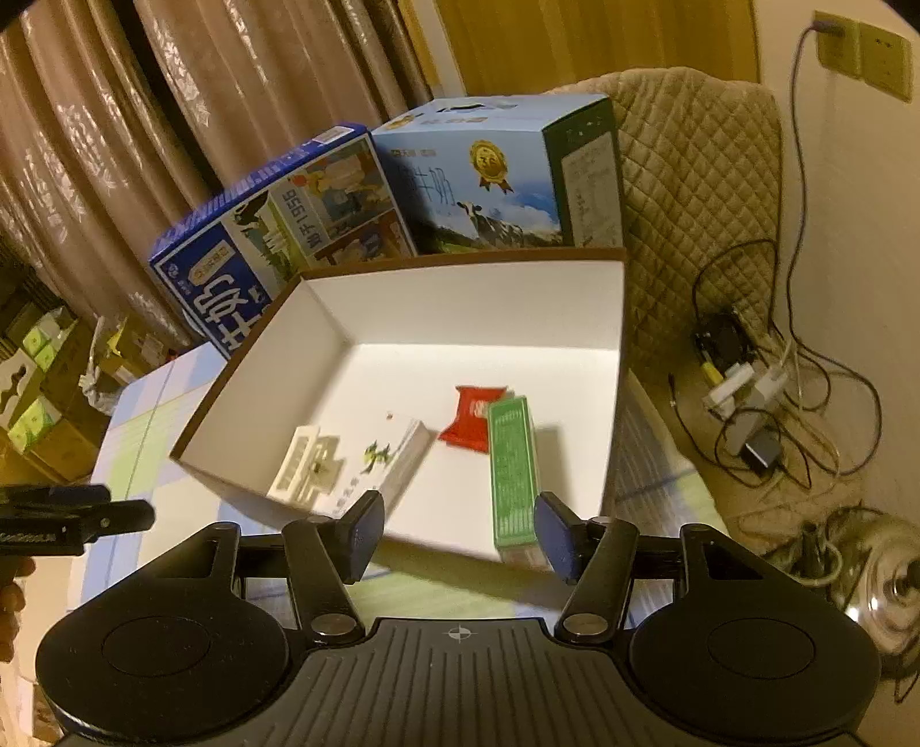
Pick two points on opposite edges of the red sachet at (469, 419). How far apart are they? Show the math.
Real size ≈ 5.5 cm
Endpoints: (462, 447), (479, 387)
Size in the image = √((479 − 462)² + (447 − 387)²) = 62 px
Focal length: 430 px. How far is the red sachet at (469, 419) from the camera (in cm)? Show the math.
Distance from the camera = focal length × real size / size in the image = 430 × 5.5 / 62 = 38.1 cm
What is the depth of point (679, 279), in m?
0.632
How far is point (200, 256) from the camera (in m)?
0.384
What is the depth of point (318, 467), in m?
0.402
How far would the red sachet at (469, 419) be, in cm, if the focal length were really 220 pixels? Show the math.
Distance from the camera = focal length × real size / size in the image = 220 × 5.5 / 62 = 19.5 cm
